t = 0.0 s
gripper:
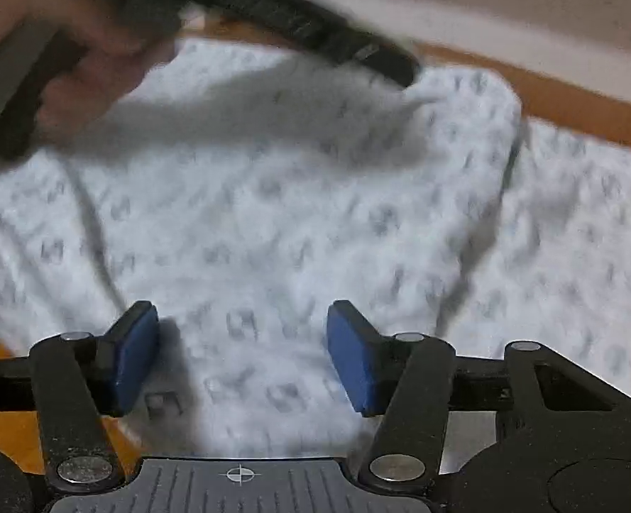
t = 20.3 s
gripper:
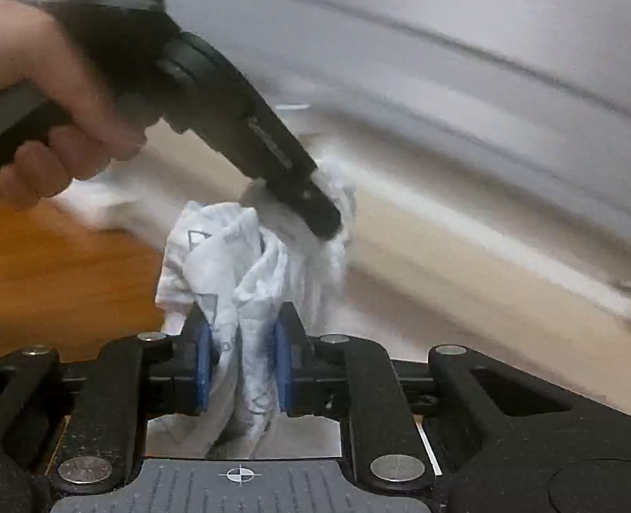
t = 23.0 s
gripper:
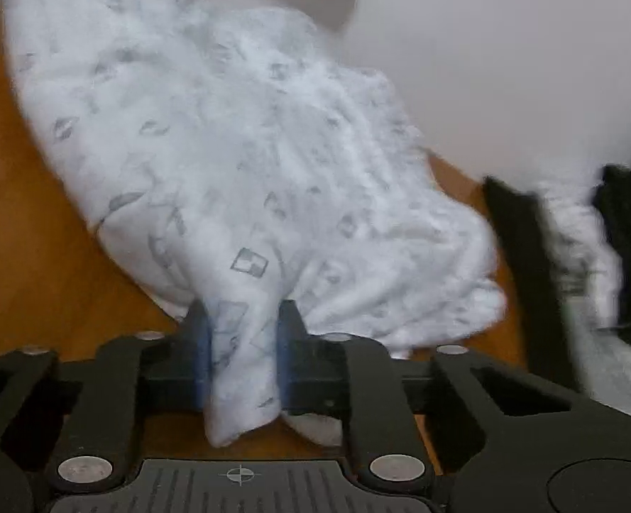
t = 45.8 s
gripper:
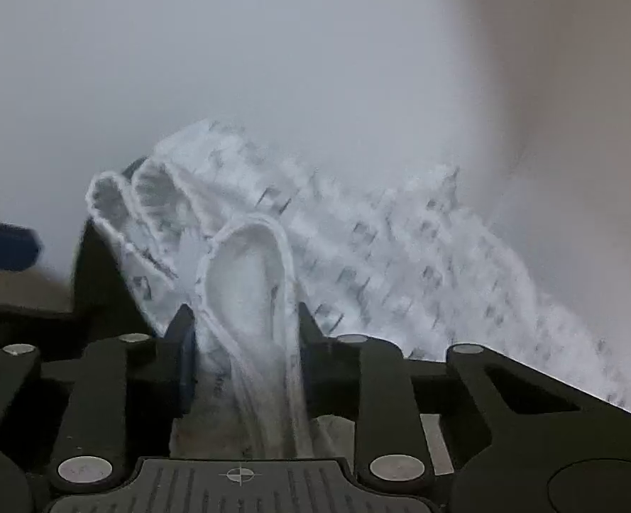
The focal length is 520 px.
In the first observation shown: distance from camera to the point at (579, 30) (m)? 0.338 m.
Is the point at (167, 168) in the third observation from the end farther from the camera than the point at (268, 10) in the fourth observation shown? Yes.
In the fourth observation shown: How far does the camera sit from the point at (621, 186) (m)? 0.242 m.
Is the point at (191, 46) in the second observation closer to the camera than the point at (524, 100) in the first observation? Yes.
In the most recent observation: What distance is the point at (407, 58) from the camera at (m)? 0.268 m.
